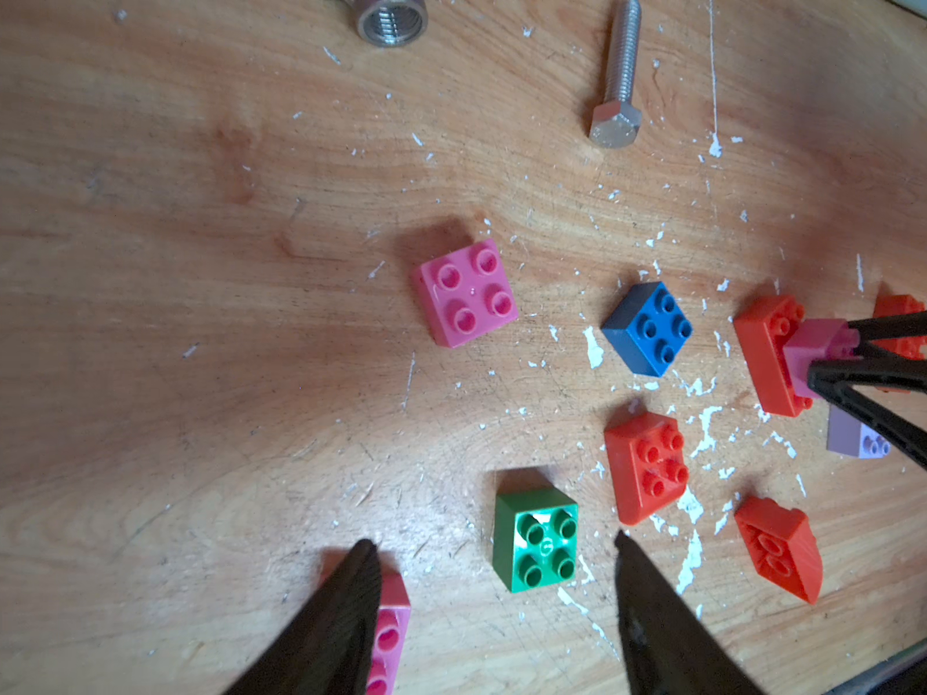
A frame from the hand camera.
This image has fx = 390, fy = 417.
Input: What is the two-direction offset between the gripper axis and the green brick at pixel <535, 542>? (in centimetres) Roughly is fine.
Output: Right 2 centimetres and down 5 centimetres.
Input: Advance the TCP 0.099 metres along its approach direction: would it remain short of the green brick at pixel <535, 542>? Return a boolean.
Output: False
